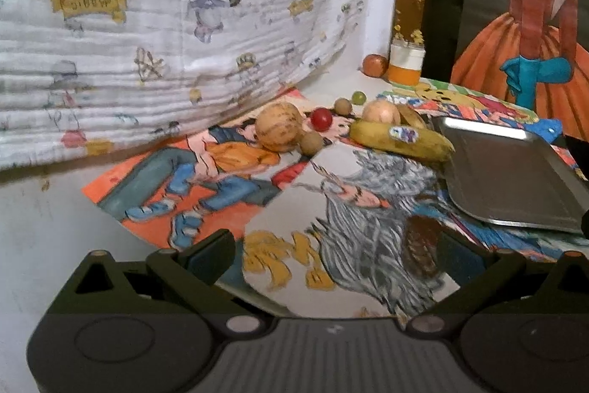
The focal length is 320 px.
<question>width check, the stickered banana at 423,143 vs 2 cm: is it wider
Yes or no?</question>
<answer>yes</answer>
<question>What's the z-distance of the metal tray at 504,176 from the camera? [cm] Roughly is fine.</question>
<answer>36</answer>
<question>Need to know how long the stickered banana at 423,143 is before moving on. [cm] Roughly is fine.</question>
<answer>13</answer>
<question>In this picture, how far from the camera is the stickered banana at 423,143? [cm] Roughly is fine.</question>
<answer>35</answer>
